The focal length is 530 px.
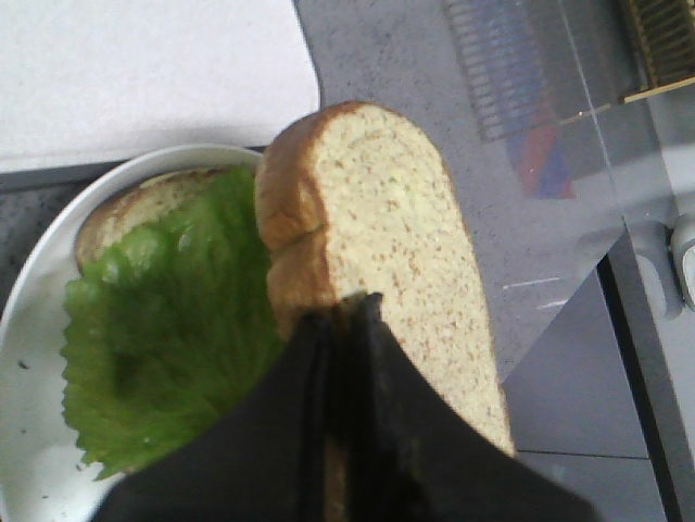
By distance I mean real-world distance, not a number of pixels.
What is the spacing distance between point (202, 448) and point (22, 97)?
6.21 inches

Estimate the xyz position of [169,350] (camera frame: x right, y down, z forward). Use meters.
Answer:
(-0.056, 0.036, 0.167)

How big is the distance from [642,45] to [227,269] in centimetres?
126.3

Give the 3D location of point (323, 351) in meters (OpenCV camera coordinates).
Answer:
(-0.005, 0.022, 0.101)

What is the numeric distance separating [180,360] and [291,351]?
0.08 m

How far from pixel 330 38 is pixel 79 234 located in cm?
21.3

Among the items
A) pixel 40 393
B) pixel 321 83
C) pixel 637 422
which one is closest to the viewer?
pixel 40 393

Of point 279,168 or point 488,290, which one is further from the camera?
point 488,290

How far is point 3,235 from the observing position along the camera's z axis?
166mm

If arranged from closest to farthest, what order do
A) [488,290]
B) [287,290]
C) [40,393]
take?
[287,290] < [40,393] < [488,290]

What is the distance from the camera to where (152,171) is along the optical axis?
19.2 cm

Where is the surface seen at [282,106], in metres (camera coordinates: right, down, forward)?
(-0.033, -0.066, 0.270)

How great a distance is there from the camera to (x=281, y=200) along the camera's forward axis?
0.394 ft

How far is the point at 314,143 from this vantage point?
0.399ft

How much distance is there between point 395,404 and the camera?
7.8 cm

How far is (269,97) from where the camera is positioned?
0.26m

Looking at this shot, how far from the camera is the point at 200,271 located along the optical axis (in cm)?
17.2

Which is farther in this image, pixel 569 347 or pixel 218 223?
pixel 569 347

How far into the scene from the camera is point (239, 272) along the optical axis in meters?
0.17

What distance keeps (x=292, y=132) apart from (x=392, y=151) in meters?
0.03

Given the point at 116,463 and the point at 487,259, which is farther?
the point at 487,259

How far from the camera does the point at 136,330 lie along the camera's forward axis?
0.545 ft

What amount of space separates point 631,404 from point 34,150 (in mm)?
1003
